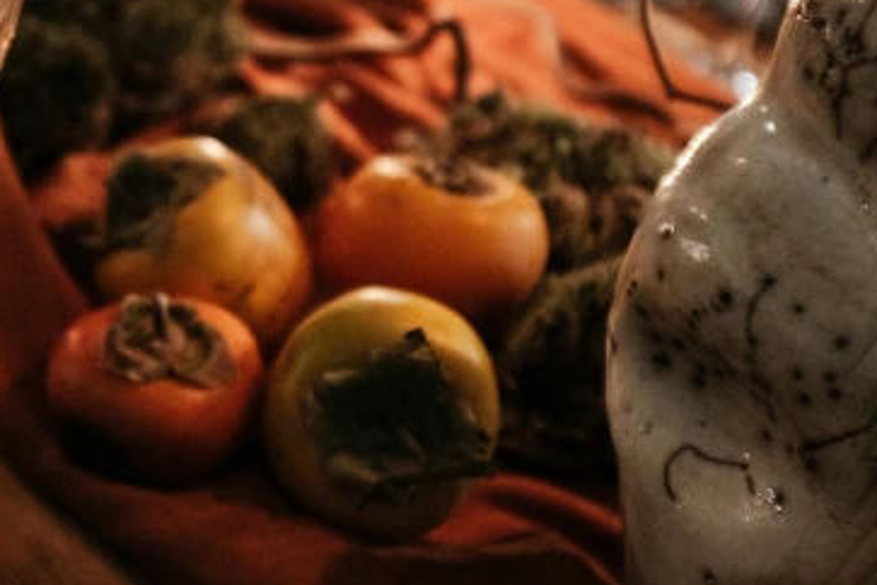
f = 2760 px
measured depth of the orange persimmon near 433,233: 65.7 centimeters.
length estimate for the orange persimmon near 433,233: 5.7 centimeters.
